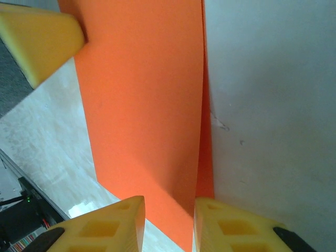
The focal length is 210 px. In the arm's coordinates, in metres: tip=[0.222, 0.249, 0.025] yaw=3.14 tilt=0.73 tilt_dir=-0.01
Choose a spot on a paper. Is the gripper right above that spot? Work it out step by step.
Paper: pixel (141, 94)
Spot straight below the gripper: (187, 190)
Error right in the image ~ -0.031 m
Error up in the image ~ 0.043 m
Image right, in the arm's axes = (cos(yaw), sin(yaw)) = (cos(3.14), sin(3.14)) = (-1.000, 0.002)
Image up, in the arm's axes = (-sin(yaw), cos(yaw)) = (-0.002, -1.000)
Move = error right * image right + error up * image up = -0.031 * (-1.000, 0.002) + 0.043 * (-0.002, -1.000) = (0.031, -0.043) m
New position = tip + move = (0.222, 0.249) + (0.031, -0.043) = (0.253, 0.206) m
Distance to move = sqrt(0.031**2 + (-0.043)**2) = 0.053 m
Lined up (within 0.02 m)? 0.053 >= 0.02, so no
